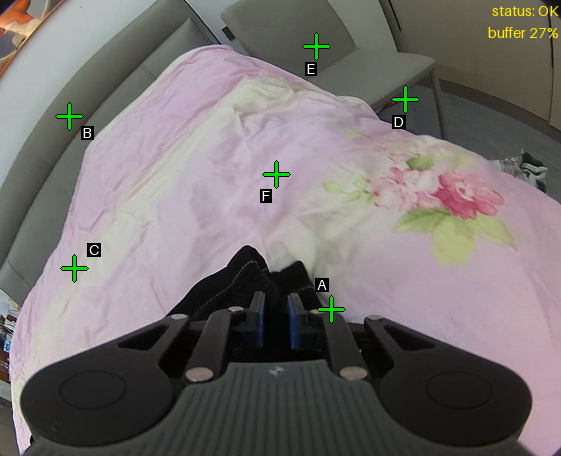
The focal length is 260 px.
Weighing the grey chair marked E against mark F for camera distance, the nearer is mark F.
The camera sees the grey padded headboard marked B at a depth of 79.9 cm.
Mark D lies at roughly 120.9 cm from the camera.
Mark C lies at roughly 62.0 cm from the camera.
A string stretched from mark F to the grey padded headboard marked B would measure 113.7 cm.
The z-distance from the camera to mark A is 23.2 cm.
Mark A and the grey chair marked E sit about 99.5 cm from each other.
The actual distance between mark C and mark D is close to 171.7 cm.
